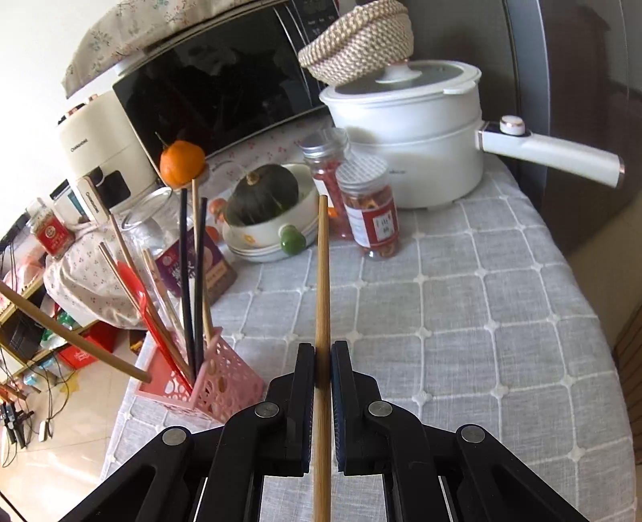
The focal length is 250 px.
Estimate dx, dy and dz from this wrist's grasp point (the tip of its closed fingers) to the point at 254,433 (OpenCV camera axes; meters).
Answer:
(-0.019, 0.007, -0.061)

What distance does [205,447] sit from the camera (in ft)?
0.221

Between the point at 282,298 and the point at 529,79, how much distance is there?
1.683ft

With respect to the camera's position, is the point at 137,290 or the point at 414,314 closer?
the point at 137,290

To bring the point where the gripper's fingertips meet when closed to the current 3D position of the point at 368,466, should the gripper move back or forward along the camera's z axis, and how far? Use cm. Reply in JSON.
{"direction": "back", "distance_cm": 6.3}

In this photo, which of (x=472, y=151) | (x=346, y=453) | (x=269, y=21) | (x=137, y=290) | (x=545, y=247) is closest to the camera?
(x=346, y=453)

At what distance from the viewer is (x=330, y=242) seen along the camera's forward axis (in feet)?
1.389

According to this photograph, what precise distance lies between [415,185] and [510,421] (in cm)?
30.6

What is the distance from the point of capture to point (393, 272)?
0.351 metres

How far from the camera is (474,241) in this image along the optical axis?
0.339 meters

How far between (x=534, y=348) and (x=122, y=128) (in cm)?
81.7

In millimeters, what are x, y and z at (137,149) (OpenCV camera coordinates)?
(-431, -283, 550)

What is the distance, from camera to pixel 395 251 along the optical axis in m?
0.374

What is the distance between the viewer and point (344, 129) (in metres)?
0.336

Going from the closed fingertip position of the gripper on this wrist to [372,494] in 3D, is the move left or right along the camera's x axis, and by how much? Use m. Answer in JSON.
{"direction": "right", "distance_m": 0.040}

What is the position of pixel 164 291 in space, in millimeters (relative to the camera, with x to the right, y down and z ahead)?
(-144, 19, 242)

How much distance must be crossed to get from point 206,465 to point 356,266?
32.8 centimetres

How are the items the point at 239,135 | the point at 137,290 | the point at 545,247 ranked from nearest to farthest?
the point at 137,290 < the point at 545,247 < the point at 239,135

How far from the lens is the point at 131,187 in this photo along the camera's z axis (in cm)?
56.4

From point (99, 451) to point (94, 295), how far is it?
51.9 cm

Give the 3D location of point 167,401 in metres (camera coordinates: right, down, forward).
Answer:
(-0.125, 0.106, 0.197)

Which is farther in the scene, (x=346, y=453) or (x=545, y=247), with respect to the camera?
(x=545, y=247)

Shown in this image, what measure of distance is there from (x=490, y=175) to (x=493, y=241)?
162 mm

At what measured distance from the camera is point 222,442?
6.3 centimetres

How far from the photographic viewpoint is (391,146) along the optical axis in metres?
0.336

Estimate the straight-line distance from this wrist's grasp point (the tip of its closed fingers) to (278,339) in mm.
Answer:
217
